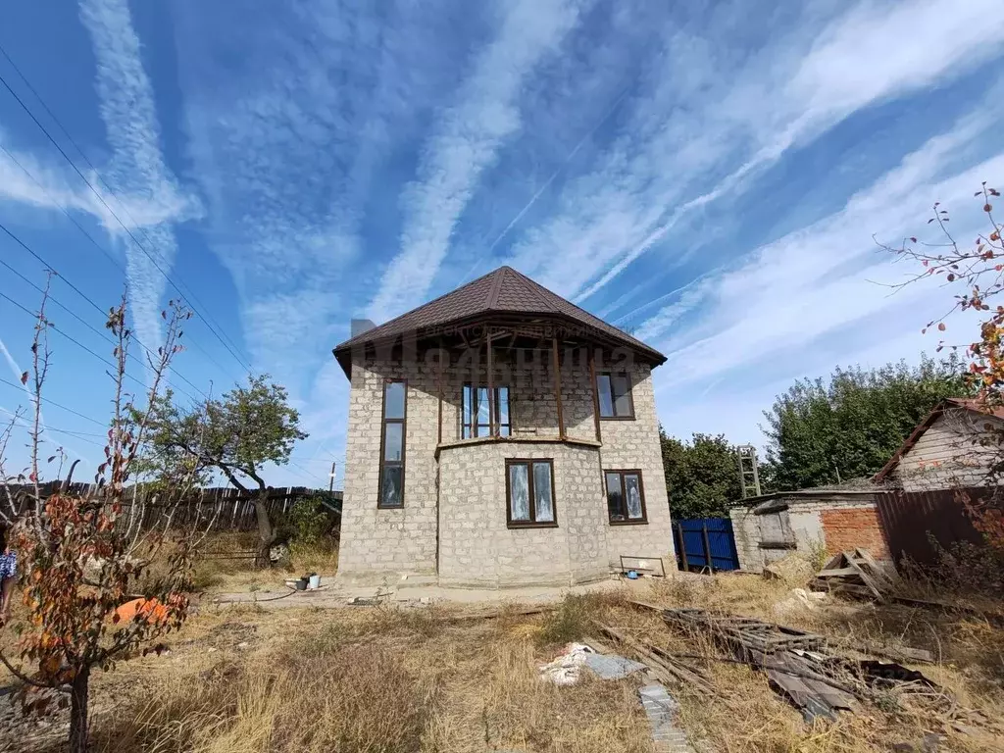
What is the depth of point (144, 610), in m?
3.113
